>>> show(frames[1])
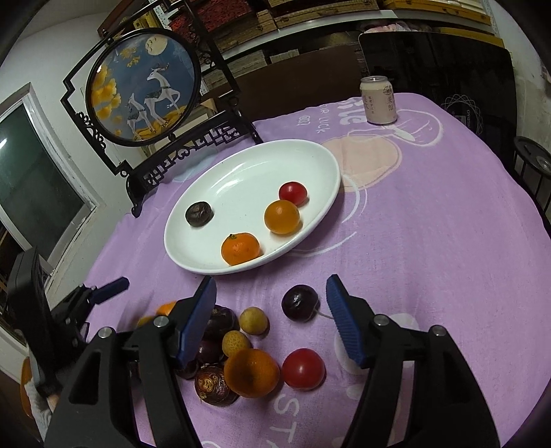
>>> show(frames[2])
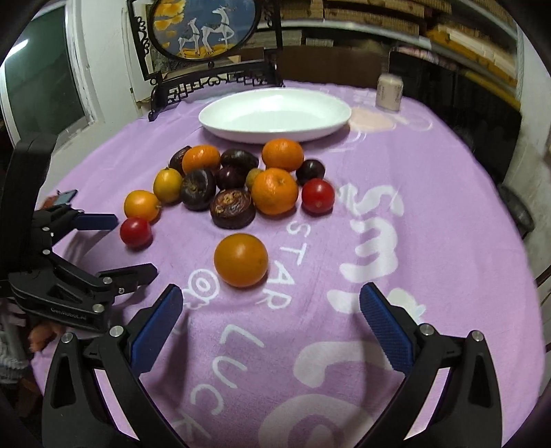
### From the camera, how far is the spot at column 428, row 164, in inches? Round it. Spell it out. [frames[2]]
Nine inches

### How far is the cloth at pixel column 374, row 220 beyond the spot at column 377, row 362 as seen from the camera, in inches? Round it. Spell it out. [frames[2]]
Three inches

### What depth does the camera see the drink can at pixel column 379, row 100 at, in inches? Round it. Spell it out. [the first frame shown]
Twelve inches

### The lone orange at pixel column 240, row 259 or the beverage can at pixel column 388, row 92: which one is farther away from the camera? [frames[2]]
The beverage can

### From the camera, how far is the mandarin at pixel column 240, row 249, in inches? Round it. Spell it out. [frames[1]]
Eight inches

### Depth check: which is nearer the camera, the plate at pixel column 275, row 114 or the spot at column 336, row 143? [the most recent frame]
The spot at column 336, row 143

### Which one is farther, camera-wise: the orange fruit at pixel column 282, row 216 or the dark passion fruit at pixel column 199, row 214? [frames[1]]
The dark passion fruit

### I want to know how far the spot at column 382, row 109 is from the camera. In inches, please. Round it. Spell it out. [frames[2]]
Sixteen inches

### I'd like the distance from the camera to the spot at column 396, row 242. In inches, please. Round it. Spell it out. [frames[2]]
Six inches

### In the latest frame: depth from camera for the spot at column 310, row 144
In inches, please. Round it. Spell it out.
Eleven inches

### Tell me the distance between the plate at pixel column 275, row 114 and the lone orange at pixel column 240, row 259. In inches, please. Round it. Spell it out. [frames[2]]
Thirteen inches

